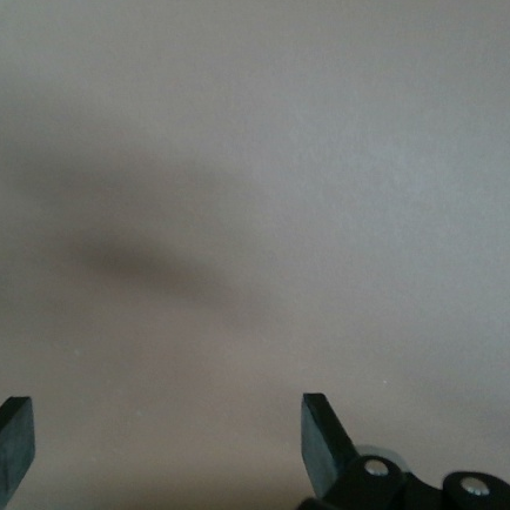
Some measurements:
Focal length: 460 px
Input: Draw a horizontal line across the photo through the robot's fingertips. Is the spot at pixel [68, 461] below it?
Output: yes
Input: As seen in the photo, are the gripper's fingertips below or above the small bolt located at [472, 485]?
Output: above
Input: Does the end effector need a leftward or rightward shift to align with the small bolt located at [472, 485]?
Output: right
